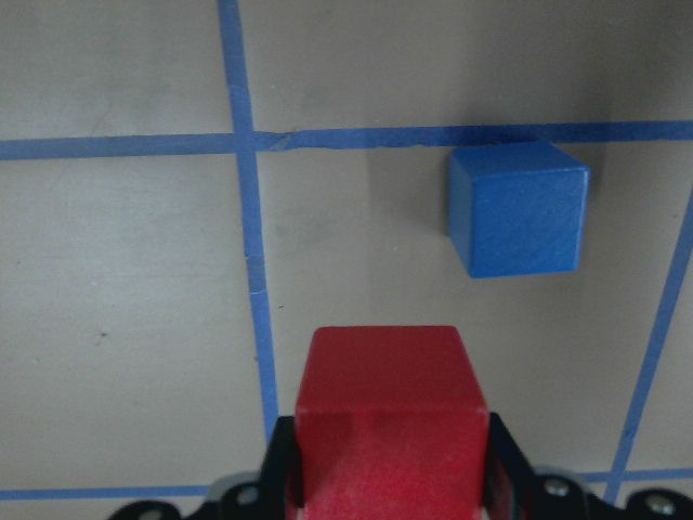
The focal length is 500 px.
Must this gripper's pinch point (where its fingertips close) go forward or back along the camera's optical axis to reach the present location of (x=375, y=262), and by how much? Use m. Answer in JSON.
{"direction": "forward", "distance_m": 0.119}

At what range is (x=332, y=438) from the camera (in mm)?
130

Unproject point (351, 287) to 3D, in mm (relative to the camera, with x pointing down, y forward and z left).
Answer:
(15, 286, -2)

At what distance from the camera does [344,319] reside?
29.4 centimetres

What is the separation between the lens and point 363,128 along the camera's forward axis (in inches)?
9.76

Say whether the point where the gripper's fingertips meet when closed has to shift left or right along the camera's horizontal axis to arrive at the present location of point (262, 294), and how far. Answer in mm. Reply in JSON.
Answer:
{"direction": "left", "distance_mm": 61}

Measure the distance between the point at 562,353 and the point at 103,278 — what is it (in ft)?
0.90

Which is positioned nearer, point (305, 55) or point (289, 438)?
point (289, 438)

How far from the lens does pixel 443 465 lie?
131mm

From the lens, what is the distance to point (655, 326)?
0.30 metres

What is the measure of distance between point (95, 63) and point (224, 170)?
0.07 meters

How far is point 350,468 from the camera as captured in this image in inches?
5.17

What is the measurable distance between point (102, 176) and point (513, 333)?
0.24 metres

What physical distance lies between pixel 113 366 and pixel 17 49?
17.9 centimetres

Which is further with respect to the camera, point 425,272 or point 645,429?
point 645,429

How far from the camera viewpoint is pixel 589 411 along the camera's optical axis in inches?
12.96

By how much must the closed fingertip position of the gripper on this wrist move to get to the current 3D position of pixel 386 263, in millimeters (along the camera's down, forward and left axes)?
(-57, 119, -9)

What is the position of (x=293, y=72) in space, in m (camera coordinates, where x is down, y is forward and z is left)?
(-0.089, 0.236, 0.025)

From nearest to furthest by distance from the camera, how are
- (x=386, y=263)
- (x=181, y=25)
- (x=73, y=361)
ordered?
1. (x=181, y=25)
2. (x=386, y=263)
3. (x=73, y=361)

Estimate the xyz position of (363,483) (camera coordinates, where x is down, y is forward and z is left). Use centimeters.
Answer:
(5.8, 13.2, -0.4)

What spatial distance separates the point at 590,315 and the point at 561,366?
38 mm

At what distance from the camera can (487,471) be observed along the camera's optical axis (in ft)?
0.46

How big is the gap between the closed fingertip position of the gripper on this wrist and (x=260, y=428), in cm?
18.9

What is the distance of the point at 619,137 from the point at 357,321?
0.17 m

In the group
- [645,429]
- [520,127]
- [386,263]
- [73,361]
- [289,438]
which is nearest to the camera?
[289,438]

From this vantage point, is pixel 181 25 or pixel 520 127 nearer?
pixel 181 25

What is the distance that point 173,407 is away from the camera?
32.0 centimetres
